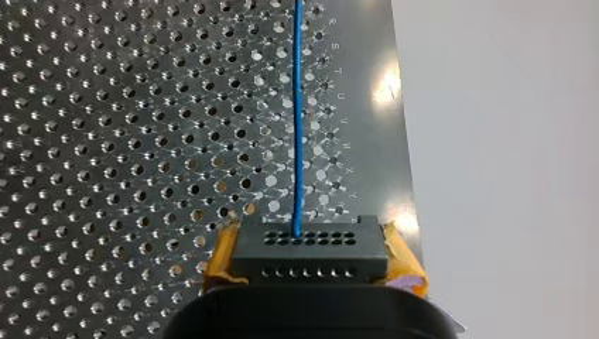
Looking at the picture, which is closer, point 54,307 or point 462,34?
point 54,307

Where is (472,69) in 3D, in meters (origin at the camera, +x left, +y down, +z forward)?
(-0.144, -0.094, 0.360)

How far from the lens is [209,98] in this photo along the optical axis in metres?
0.331

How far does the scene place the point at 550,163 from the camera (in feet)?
1.201

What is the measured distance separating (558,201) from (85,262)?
388 mm

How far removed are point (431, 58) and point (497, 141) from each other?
0.090m

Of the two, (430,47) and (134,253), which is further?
(430,47)

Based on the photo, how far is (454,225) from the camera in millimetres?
358

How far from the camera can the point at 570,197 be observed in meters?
0.367

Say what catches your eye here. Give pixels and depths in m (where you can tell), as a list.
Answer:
- perforated table (106, 141): 0.326 m
- blue cable (297, 127)
- black connector (311, 247)

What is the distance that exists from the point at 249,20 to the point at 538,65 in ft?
0.811

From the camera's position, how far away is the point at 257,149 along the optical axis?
332 millimetres

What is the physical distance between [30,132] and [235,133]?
153 mm

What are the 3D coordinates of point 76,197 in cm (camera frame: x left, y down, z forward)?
(16.9, 1.2, 32.2)

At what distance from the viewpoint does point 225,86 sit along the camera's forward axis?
0.333 meters

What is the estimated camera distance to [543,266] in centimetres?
36.5

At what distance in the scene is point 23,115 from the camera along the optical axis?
0.323 meters
